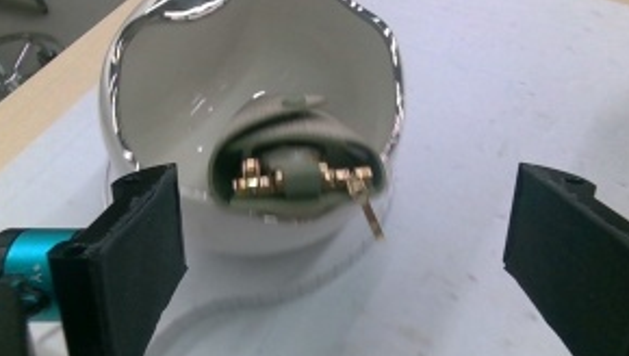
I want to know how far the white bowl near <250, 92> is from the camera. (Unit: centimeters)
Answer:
25.3 centimetres
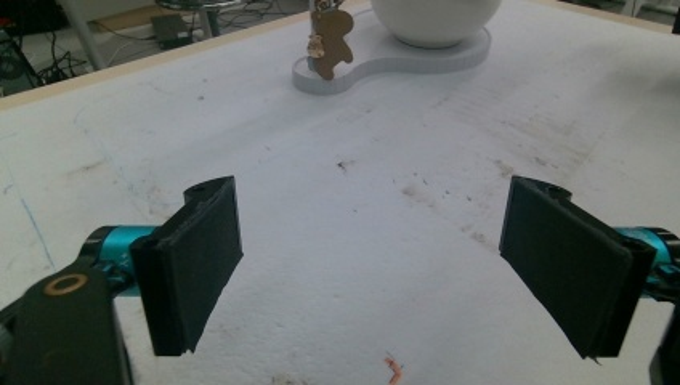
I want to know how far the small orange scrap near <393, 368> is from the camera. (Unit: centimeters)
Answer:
14.8 centimetres
